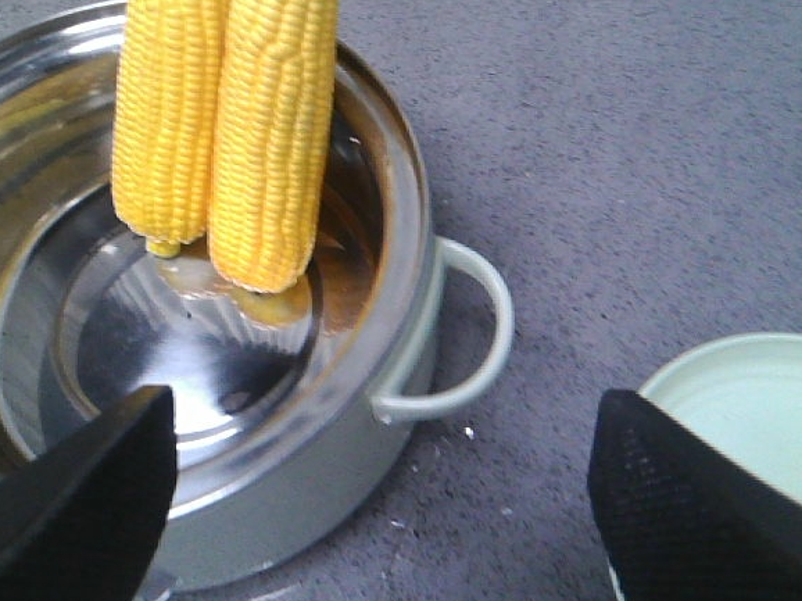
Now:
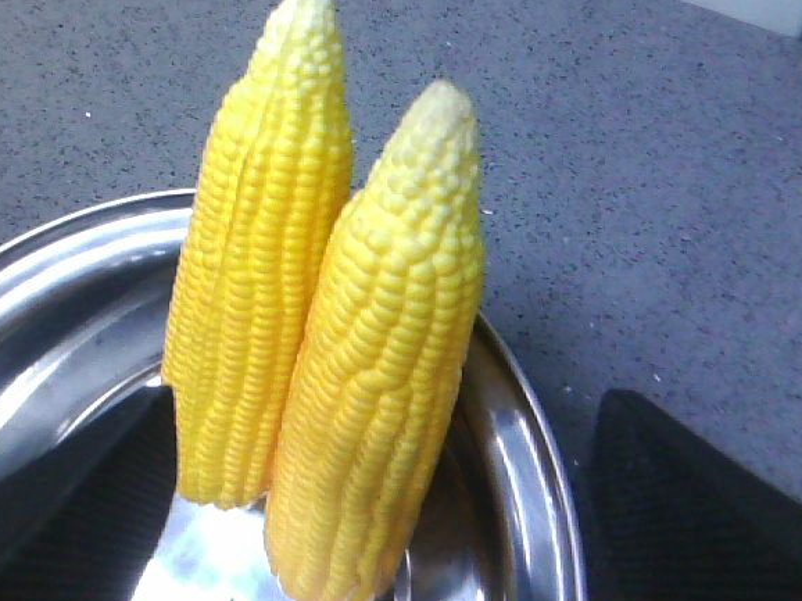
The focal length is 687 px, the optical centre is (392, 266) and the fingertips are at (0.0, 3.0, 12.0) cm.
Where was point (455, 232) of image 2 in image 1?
out of view
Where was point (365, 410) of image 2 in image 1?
[274, 76]
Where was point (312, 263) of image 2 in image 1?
[224, 0]
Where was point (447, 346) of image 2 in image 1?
[321, 24]
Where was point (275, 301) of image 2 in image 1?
[200, 32]
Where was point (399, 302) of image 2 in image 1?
out of view
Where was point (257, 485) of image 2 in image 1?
[199, 210]
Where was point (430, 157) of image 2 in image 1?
out of view
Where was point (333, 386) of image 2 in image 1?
[251, 64]
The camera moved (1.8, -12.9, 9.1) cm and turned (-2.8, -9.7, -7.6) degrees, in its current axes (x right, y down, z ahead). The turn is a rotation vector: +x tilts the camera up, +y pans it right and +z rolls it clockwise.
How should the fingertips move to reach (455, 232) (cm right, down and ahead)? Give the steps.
Same point in image 1: out of view, so can't triangulate
Estimated depth ≈ 16.0 cm
Right of the camera = (x − centre x) × depth / focal length = (455 − 392) × 16.0 / 687 = 1.5 cm
Down from the camera = (y − centre y) × depth / focal length = (232 − 266) × 16.0 / 687 = -0.8 cm
Offset = (right, down, depth) − fingertips = (1.5, -0.8, 16.0) − (0.0, 3.0, 12.0) = (1.5, -3.8, 4.0) cm
Between the fingers? no
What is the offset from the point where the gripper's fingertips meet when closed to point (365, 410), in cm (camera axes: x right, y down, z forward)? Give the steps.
Same point in image 1: (274, 76)
Lens distortion: small
Corrected for the turn = (274, 76) rotated by (2.8, 9.7, 7.6) degrees = (419, 35)
Disparity in y = 35 − 410 = -375 px
Pixels from centre = 35 − 266 = -231 px
Depth = (focal length × move down − pixels from centre × move ahead) / disparity = (687 × (-12.9) − (-231) × 9.1) / (-375) = (-8862.3 − (-2102.1)) / (-375) = -6760.2 / (-375) = 18.0 cm
Right of the camera = (x − centre x) × depth / focal length = (365 − 392) × 18.0 / 687 = -0.7 cm
Down from the camera = (y − centre y) × depth / focal length = (410 − 266) × 18.0 / 687 = 3.8 cm
Offset = (right, down, depth) − fingertips = (-0.7, 3.8, 18.0) − (0.0, 3.0, 12.0) = (-0.7, 0.8, 6.0) cm
Between the fingers? no
